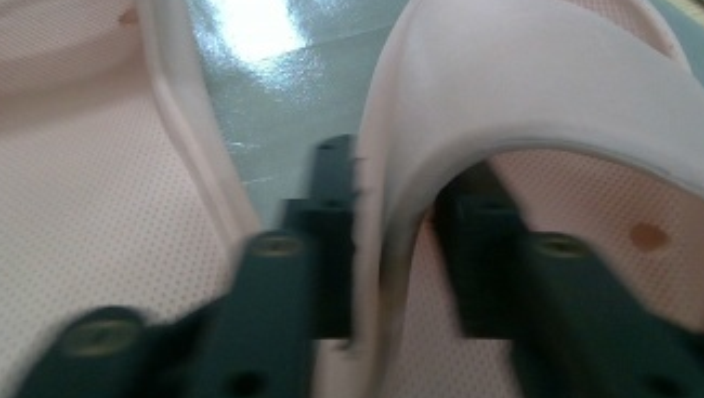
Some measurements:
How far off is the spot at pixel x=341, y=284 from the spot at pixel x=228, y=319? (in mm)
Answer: About 28 millimeters
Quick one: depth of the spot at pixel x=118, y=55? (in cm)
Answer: About 20.7 centimeters
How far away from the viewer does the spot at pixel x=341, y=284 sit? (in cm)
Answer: About 8.6 centimeters
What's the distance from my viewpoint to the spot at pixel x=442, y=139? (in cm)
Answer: About 8.8 centimeters
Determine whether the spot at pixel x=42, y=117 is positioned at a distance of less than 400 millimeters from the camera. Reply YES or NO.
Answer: YES
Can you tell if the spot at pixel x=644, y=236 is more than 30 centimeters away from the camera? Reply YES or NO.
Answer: NO
